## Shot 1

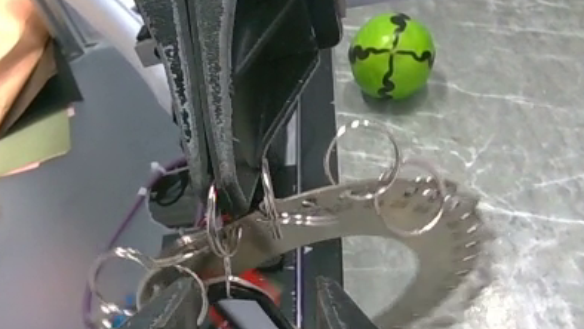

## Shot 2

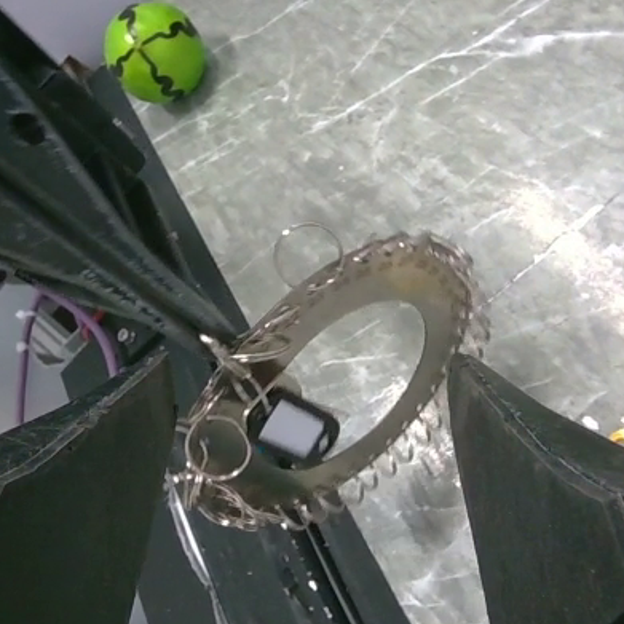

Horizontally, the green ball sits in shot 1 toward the right.
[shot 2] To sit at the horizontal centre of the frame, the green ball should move right.
